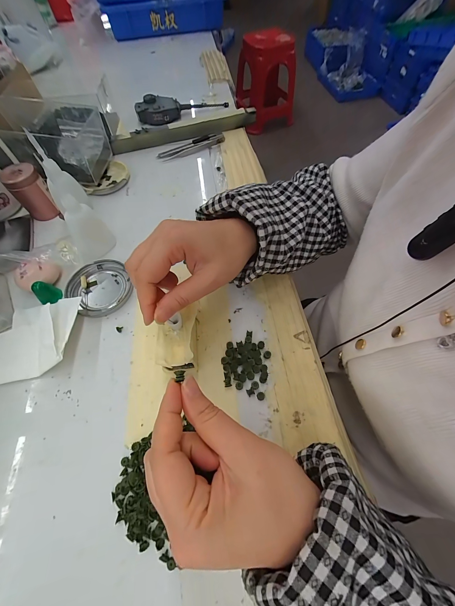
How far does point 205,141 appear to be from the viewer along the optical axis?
439mm

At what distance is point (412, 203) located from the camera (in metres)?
0.21

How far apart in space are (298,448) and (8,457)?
263 millimetres

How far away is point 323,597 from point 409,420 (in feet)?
0.39

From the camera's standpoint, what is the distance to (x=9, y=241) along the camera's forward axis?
13.33 inches

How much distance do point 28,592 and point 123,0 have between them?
1.13 metres

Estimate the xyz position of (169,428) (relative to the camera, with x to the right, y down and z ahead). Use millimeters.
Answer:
(-33, 72, 138)

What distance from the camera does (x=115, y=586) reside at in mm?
180

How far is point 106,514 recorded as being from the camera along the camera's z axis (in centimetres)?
19.7

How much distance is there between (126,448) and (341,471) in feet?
0.59

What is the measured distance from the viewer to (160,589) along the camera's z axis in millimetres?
179

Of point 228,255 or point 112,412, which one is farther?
point 112,412

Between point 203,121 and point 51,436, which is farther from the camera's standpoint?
point 203,121

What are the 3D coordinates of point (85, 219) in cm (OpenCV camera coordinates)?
(-16.8, -9.7, 28.4)

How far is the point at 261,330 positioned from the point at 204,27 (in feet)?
3.34

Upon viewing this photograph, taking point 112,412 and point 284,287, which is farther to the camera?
point 284,287

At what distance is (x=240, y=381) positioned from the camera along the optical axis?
241 mm

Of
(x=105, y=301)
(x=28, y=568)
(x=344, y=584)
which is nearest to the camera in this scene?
(x=344, y=584)

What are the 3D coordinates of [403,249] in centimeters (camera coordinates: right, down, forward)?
(15.0, -4.5, 20.9)

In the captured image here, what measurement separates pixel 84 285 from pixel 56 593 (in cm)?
27.2

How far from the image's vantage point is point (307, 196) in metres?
0.30

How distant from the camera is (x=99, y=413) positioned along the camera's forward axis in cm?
23.6

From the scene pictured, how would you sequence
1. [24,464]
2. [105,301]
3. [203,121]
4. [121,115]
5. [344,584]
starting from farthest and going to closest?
1. [121,115]
2. [203,121]
3. [105,301]
4. [24,464]
5. [344,584]
